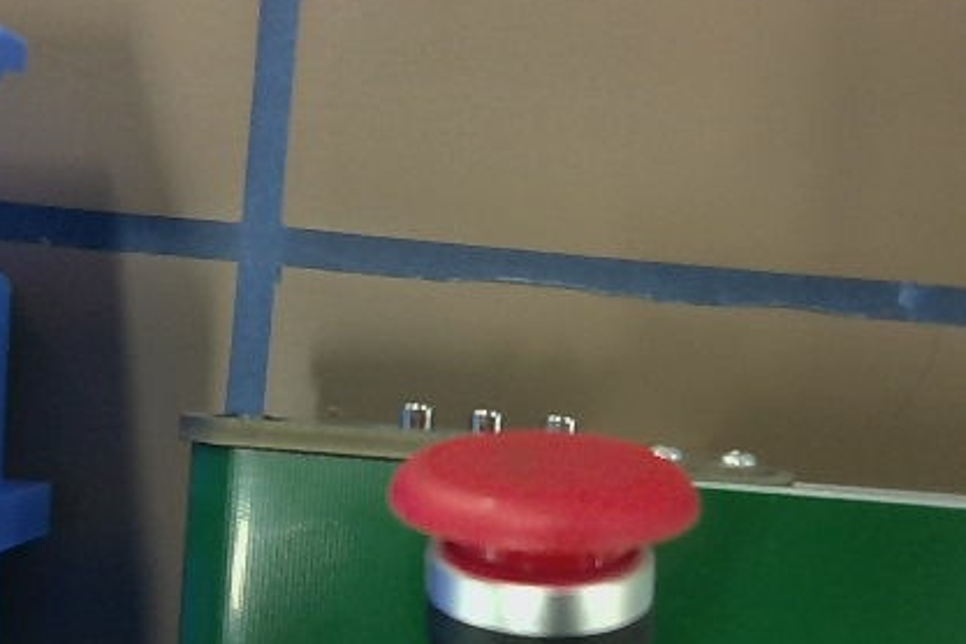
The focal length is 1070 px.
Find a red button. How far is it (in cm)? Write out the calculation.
Location: (524, 503)
Edge pixels: (392, 507), (698, 507)
Size in pixels = 698 − 392 = 306 px
Physical size ≈ 4.0 cm
Distance from the camera = focal length × physical size / size in pixels = 1070 × 4.0 / 306 = 14.0 cm
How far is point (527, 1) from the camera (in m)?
0.27
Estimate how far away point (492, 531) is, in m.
0.13
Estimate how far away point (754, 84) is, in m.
0.27
